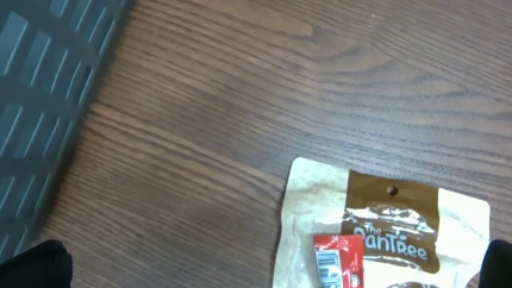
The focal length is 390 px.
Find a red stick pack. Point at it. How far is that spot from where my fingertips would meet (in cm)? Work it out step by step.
Where the fingertips would meet: pixel (266, 262), depth ≈ 9.5 cm
Red stick pack: pixel (337, 248), depth ≈ 26.1 cm
Forward = object depth - fingertip depth = 26.1 - 9.5 = 16.6 cm
Right of the fingertips ≈ 4.6 cm
Down from the fingertips ≈ 4.9 cm
Distance = sqrt(forward^2 + right^2 + down^2) = sqrt(16.6^2 + 4.6^2 + 4.9^2) = 17.9 cm
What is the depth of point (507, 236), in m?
0.296
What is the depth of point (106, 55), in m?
0.285
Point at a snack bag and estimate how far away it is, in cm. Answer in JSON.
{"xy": [423, 225], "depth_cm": 27.7}
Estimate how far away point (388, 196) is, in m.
0.285
